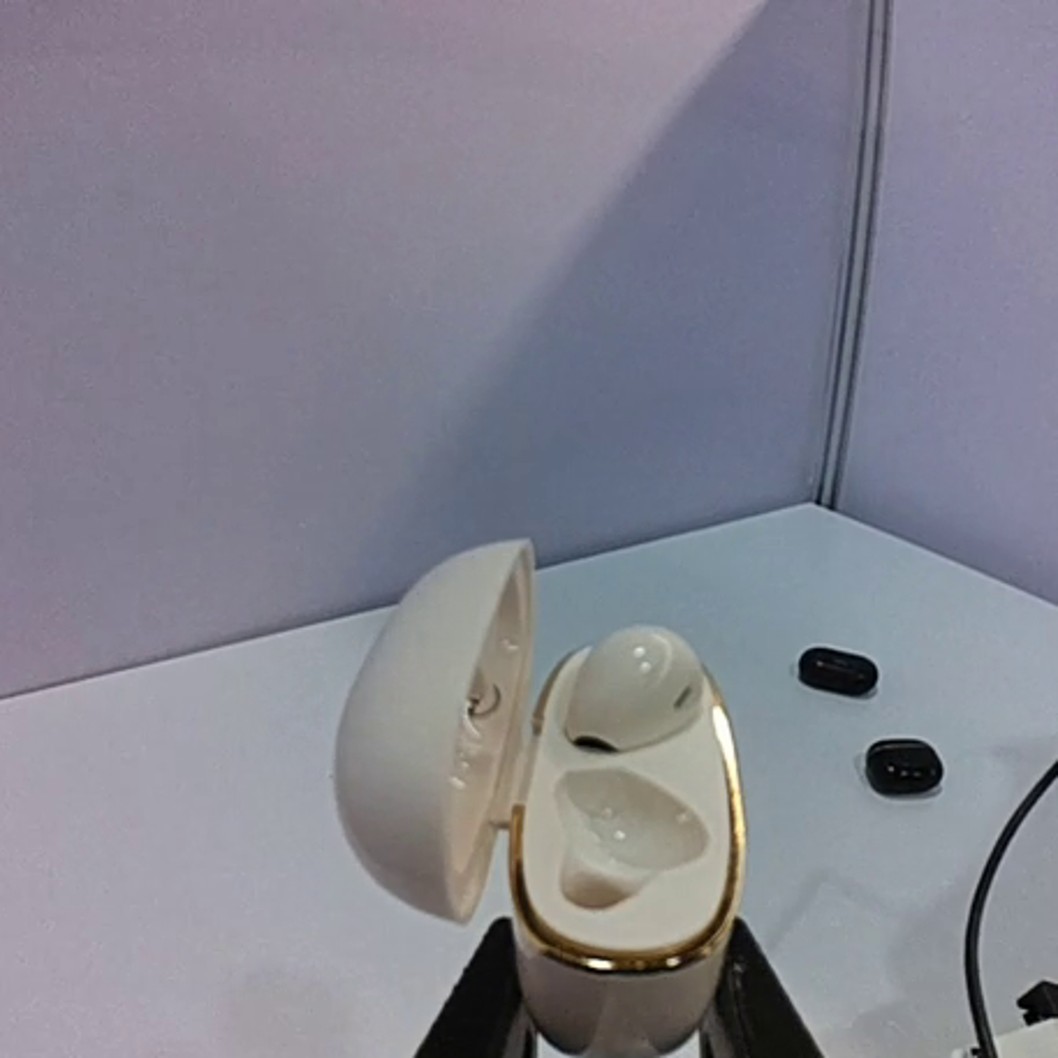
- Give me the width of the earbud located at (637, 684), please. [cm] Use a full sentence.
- A gripper closing on the earbud located at (637, 684) needs an opening of about 1.5 cm.
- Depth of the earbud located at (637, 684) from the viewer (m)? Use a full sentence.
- From the viewpoint of this photo, the earbud located at (637, 684) is 0.086 m away.
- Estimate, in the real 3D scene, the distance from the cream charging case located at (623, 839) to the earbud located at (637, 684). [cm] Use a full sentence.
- In the real scene, the cream charging case located at (623, 839) and the earbud located at (637, 684) are separated by 1.8 cm, point to point.
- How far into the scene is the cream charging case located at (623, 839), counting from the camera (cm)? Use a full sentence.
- The cream charging case located at (623, 839) is at a depth of 7.4 cm.
